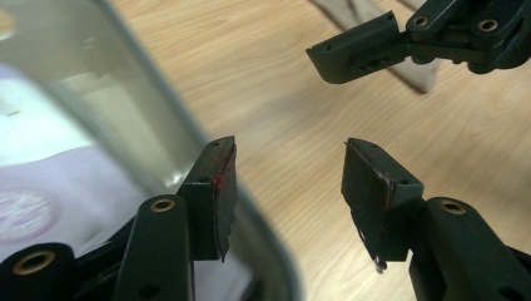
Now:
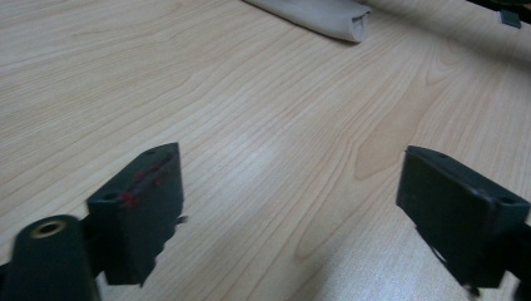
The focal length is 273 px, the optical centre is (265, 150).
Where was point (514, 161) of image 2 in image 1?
[508, 204]
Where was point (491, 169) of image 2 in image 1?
[492, 208]
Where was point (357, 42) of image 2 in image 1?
[427, 91]
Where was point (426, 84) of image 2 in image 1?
[468, 137]
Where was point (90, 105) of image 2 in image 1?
[262, 125]
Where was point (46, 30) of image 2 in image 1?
[221, 53]
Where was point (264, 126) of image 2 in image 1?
hidden
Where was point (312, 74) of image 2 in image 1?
[394, 117]
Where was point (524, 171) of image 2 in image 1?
[512, 212]
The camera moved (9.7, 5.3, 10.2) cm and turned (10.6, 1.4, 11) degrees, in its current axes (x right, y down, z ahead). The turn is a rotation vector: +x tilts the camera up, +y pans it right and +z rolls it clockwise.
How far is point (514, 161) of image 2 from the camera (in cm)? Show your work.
Same point in image 1: (508, 204)
Lens distortion: small
Corrected for the turn = (508, 204) rotated by (-10.6, -1.4, -11) degrees = (516, 208)
Disparity in y = 208 - 161 = 47 px
Pixels from centre = 208 - 150 = 58 px
Depth = (focal length * move down - pixels from centre * move ahead) / disparity = (273 * 5.3 - 58 * 10.2) / 47 = (1446.9 - 591.6) / 47 = 855.3 / 47 = 18.2 cm
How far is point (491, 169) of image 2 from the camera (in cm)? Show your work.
Same point in image 1: (492, 208)
Lens distortion: small
Corrected for the turn = (492, 208) rotated by (-10.6, -1.4, -11) degrees = (502, 215)
Disparity in y = 215 - 169 = 46 px
Pixels from centre = 215 - 150 = 65 px
Depth = (focal length * move down - pixels from centre * move ahead) / disparity = (273 * 5.3 - 65 * 10.2) / 46 = (1446.9 - 663) / 46 = 783.9 / 46 = 17.0 cm
